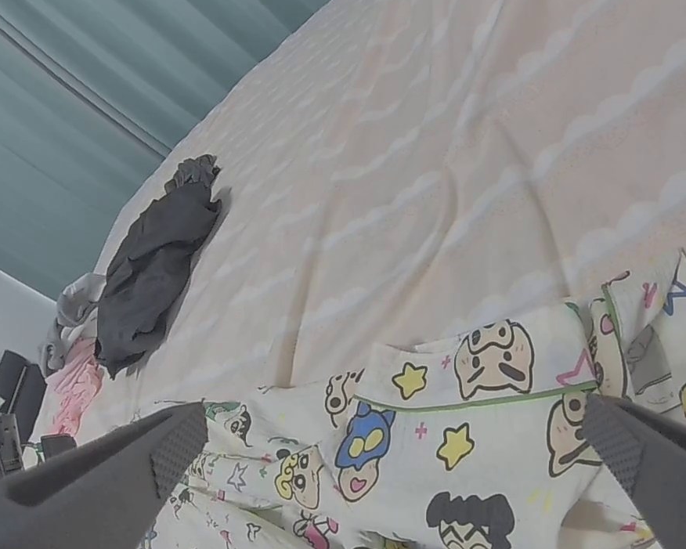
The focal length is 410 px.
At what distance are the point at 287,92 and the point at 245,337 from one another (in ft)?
1.922

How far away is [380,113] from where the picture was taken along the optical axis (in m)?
0.436

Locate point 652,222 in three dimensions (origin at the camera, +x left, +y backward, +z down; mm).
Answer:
(-166, -181, -23)

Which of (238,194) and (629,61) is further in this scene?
(238,194)

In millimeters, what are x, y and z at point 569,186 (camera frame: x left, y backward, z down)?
(-142, -226, -52)

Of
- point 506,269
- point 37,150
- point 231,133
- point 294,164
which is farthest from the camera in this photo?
point 37,150

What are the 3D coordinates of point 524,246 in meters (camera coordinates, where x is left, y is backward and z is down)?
(-0.113, -0.237, -0.015)

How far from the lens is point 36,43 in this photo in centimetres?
131.0

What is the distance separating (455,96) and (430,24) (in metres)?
0.120

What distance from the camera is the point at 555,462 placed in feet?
0.484

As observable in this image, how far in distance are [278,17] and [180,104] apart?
579 mm

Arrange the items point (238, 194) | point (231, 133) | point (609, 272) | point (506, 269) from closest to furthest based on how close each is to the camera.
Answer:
1. point (609, 272)
2. point (506, 269)
3. point (238, 194)
4. point (231, 133)

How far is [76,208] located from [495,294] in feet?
7.723

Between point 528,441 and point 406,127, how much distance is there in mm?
319

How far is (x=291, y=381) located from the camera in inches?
13.88

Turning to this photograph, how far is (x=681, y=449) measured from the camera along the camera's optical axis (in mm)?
58

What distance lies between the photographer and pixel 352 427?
24.8 cm

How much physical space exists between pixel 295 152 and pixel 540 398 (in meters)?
0.510

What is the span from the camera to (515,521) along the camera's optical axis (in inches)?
5.69

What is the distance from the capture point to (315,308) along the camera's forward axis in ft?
1.210

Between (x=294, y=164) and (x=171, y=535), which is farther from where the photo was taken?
(x=294, y=164)

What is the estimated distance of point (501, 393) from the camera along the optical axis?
0.183m
